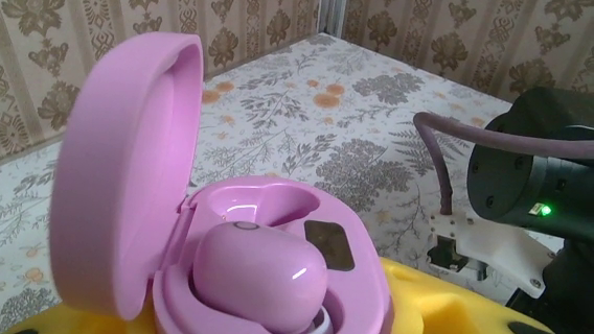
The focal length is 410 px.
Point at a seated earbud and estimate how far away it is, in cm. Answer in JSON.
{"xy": [260, 275], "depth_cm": 5.7}
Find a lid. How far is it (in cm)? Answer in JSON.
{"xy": [123, 170], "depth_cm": 4.5}
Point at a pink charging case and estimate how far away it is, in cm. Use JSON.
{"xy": [128, 136], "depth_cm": 4.5}
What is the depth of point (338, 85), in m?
0.66
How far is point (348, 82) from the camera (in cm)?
67.1
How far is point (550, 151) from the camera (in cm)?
17.1
